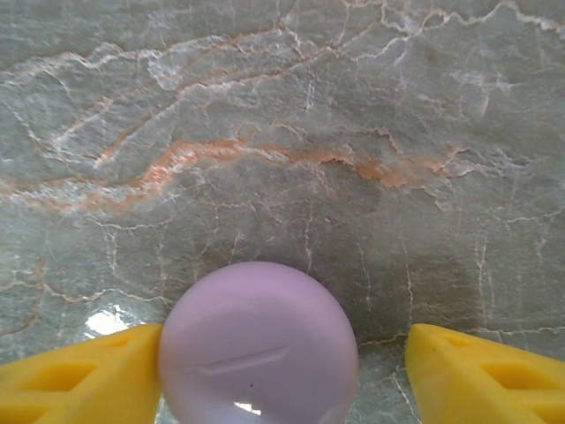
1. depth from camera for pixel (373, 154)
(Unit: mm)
90
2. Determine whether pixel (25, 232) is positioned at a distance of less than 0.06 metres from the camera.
No
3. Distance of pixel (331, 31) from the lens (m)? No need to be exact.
0.09
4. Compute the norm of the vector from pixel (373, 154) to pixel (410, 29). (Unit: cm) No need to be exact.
3
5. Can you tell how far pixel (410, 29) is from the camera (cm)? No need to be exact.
9
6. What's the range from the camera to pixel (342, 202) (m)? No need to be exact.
0.09
